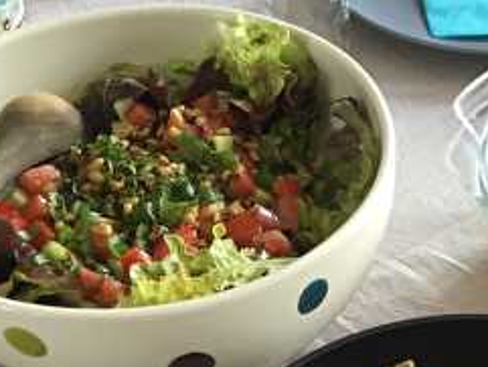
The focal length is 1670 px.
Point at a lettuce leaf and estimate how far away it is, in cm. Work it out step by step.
Position in the image: (195, 272)
Endpoints: (130, 286), (290, 260)
Size in pixels = √((290 − 130)² + (286 − 260)²) = 162 px
Real size ≈ 8.1 cm
Distance from the camera = focal length × real size ÷ size in pixels = 1670 × 8.1 ÷ 162 = 83.5 cm
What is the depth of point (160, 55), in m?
0.96
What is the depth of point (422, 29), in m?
1.08
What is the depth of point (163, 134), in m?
0.93
